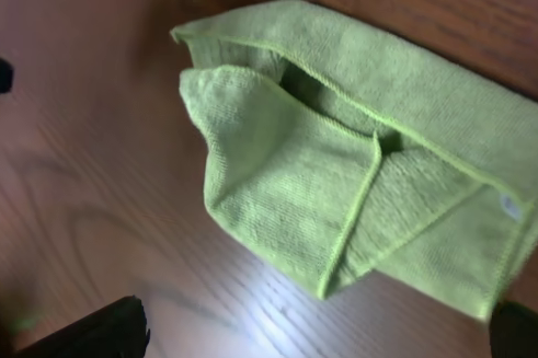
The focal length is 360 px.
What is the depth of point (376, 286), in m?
0.223
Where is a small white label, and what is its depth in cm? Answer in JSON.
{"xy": [510, 207], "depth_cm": 18.3}
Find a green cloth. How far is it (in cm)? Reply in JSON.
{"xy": [393, 170], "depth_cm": 20.1}
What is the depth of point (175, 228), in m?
0.282
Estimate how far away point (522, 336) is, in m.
0.080
